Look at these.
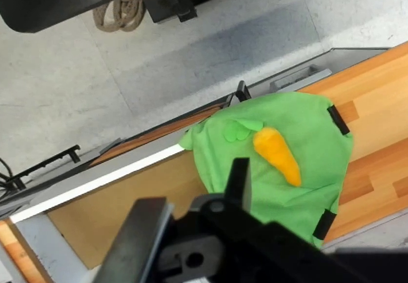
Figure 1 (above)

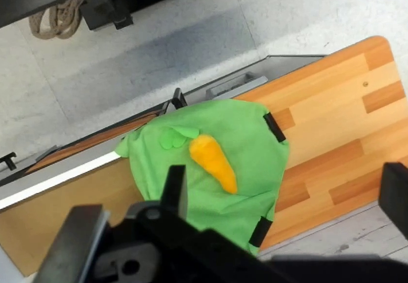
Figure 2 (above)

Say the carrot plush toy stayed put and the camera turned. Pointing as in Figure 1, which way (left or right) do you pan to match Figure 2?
Right.
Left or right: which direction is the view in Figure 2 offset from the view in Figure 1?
Right.
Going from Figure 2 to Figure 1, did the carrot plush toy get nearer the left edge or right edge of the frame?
Right edge.
